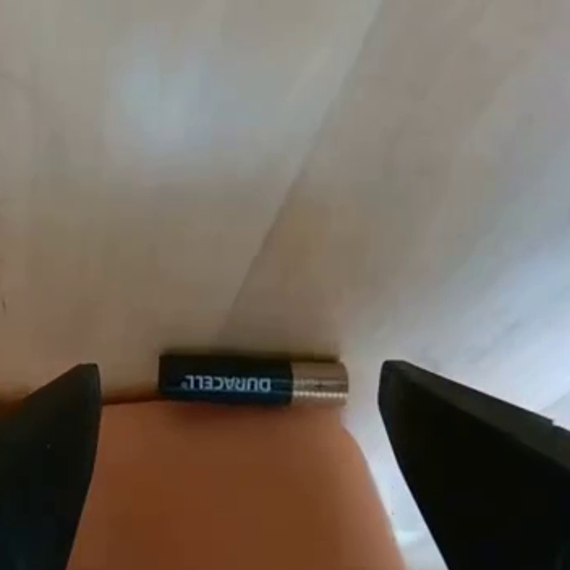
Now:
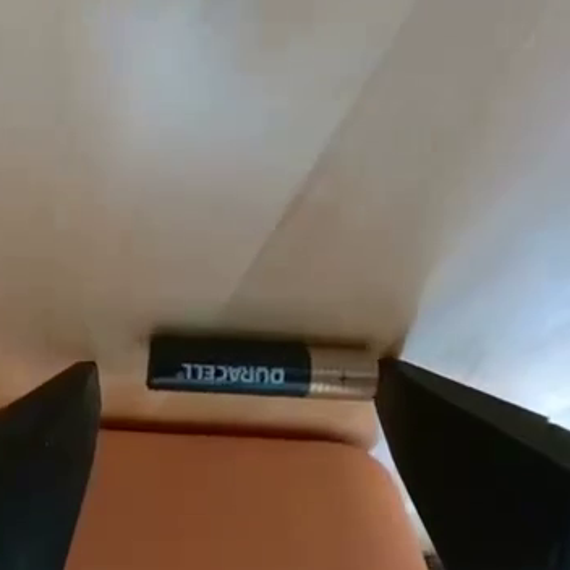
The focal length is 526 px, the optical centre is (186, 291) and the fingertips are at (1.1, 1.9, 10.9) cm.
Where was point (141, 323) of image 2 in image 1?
[152, 338]
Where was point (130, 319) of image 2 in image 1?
[142, 335]
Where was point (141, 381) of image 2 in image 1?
[151, 392]
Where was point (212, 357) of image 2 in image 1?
[211, 369]
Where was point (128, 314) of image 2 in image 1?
[140, 330]
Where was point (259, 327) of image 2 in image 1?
[251, 341]
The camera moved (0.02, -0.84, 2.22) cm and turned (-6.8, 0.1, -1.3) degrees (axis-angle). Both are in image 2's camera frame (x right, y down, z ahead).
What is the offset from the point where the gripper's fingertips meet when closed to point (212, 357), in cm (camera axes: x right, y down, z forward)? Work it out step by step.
Match in image 1: (211, 369)
Lens distortion: small
With the camera's turn undone = (211, 369) rotated by (6.8, -0.1, 1.3) degrees = (209, 307)
Parallax in y = 307 - 357 = -50 px
Pixels from centre = 307 - 291 = 16 px
Depth = (focal length * move down - pixels from centre * move ahead) / parallax = (526 * (-0.84) - 16 * 2.22) / (-50) = (-441.84 - 35.52) / (-50) = -477.36 / (-50) = 9.5 cm
Right of the camera = (x - centre x) * depth / focal length = (212 - 186) * 9.5 / 526 = 0.5 cm
Down from the camera = (y - centre y) * depth / focal length = (357 - 291) * 9.5 / 526 = 1.2 cm
Offset = (right, down, depth) - fingertips = (0.5, 1.2, 9.5) - (1.1, 1.9, 10.9) = (-0.6, -0.7, -1.4) cm
Between the fingers? maybe
